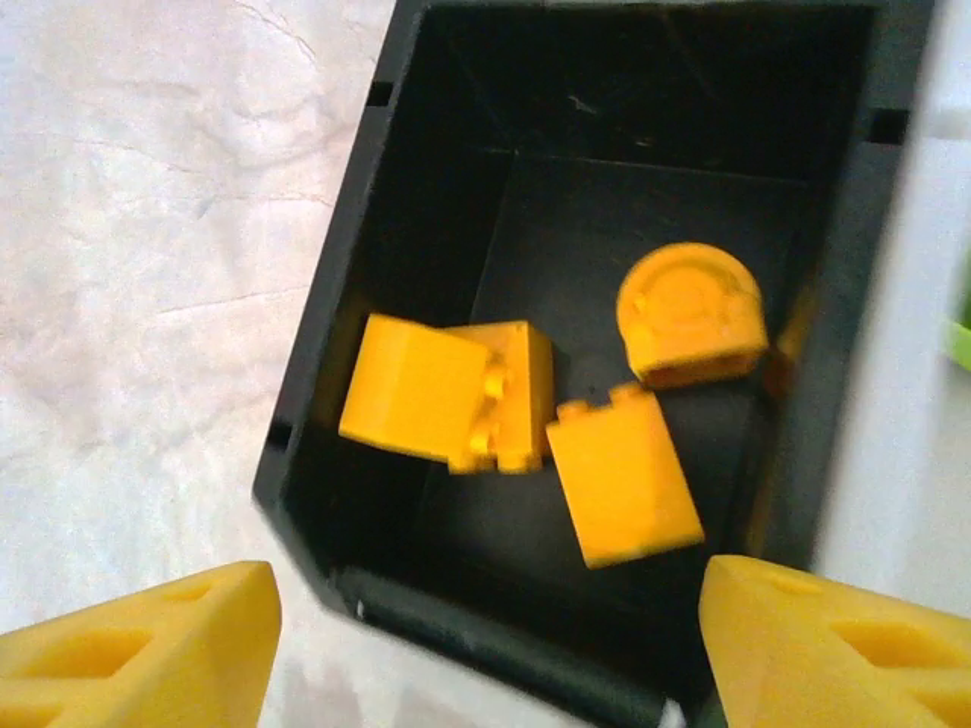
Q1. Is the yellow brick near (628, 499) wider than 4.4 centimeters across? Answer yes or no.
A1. no

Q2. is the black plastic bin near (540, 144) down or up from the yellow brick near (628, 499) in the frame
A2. up

